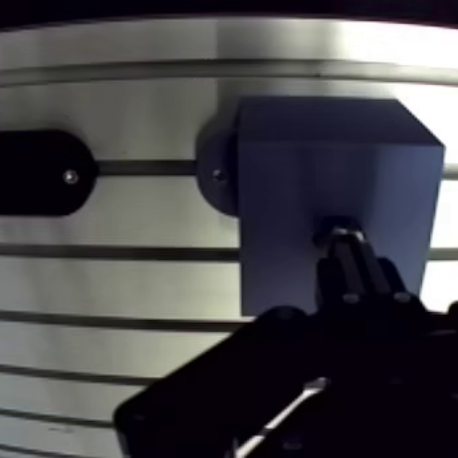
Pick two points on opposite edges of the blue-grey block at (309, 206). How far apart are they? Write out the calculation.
Actual span ≈ 7.2 cm
Edge pixels: (239, 206), (434, 206)
Span in the image = 434 - 239 = 195 px
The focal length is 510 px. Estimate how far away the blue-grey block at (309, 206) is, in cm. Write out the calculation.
Depth = focal length · actual span / span in the image = 510 · 7.2 / 195 = 18.8 cm
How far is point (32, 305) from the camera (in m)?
0.29
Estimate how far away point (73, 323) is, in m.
0.30
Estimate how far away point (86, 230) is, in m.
0.27
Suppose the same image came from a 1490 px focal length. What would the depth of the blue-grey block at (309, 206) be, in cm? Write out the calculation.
Depth = focal length · actual span / span in the image = 1490 · 7.2 / 195 = 55.0 cm
